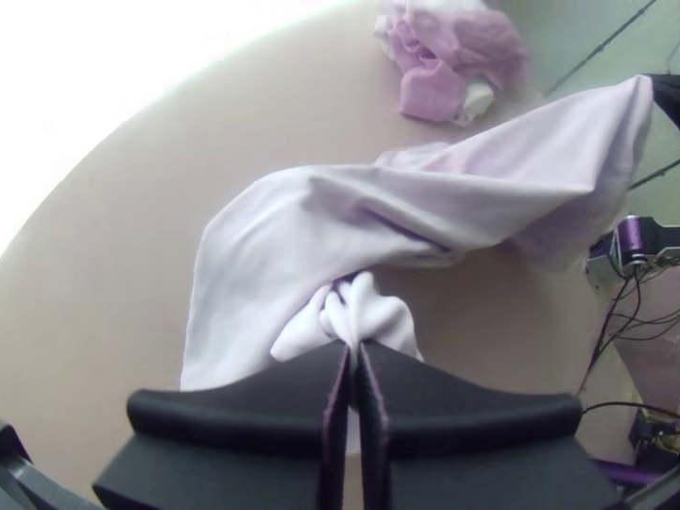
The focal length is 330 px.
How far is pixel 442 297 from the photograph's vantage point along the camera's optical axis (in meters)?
0.373

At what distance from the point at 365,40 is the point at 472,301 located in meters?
0.453

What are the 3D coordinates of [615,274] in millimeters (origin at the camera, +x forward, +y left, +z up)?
(415, -475, -31)

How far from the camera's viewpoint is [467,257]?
396mm

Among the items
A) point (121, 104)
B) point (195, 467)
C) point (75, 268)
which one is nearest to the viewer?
point (195, 467)

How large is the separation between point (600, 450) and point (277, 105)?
0.787 m

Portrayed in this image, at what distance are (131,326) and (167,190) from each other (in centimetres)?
15.7

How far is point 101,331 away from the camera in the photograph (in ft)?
0.907

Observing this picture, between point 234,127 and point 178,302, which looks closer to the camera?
point 178,302

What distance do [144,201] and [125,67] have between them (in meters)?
0.260

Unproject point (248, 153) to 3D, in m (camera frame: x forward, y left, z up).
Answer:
(0.367, 0.109, 0.121)

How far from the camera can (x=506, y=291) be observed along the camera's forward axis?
1.301 feet

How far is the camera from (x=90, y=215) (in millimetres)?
303

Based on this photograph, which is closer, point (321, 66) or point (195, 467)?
point (195, 467)

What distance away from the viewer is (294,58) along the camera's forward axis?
0.425 meters

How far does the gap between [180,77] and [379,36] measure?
29.7 centimetres

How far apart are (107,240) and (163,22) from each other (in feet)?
1.322

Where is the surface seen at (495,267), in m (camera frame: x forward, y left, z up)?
(0.401, -0.207, -0.016)

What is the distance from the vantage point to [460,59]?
0.382m

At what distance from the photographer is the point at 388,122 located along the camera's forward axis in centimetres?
42.6

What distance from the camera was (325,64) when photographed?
43.2cm

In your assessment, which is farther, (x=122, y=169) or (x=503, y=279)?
(x=503, y=279)

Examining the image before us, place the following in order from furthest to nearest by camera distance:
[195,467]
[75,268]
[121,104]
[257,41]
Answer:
[257,41], [121,104], [75,268], [195,467]
